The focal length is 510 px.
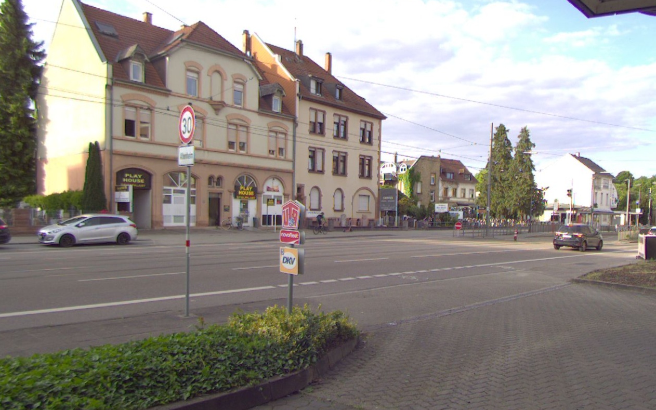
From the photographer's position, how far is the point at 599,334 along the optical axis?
694 cm

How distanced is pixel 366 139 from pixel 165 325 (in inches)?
1832

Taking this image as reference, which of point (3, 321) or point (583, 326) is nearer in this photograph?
point (583, 326)

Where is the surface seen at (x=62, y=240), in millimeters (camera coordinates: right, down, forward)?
(-12473, 1627, 24859)

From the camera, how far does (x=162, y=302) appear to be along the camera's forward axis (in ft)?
32.6

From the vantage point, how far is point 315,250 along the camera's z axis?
21392 mm

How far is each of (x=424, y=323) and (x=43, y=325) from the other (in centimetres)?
561

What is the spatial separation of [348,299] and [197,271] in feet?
17.9

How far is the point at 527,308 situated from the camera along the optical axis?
9085mm

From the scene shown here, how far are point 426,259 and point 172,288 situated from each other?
34.8 ft

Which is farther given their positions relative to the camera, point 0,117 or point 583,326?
point 0,117

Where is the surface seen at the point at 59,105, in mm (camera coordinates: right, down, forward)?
(-19217, -6764, 38469)

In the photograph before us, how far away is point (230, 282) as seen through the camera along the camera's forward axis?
40.9 ft

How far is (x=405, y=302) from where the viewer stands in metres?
10.1

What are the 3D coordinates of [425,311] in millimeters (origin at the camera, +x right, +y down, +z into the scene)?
(1778, 1857, 9114)

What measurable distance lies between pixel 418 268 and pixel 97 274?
923cm

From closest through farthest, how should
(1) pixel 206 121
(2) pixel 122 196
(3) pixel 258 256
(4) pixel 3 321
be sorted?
(4) pixel 3 321 → (3) pixel 258 256 → (2) pixel 122 196 → (1) pixel 206 121

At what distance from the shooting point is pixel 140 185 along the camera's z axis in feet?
121

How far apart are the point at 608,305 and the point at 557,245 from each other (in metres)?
21.2

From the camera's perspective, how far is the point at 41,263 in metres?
14.9

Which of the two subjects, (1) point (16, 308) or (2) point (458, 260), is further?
(2) point (458, 260)

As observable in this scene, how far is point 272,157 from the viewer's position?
43.6 m

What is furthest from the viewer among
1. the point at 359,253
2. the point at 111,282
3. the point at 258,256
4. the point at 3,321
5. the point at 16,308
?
the point at 359,253
